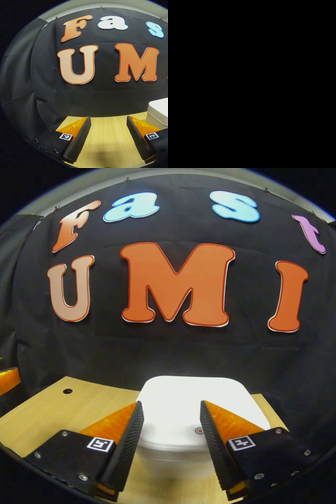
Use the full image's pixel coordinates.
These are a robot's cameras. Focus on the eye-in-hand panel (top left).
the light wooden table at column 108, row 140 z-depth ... 0.330 m.
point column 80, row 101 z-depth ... 0.520 m.
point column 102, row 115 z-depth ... 0.519 m.
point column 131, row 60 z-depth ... 0.367 m.
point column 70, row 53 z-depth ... 0.442 m.
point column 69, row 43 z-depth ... 0.430 m.
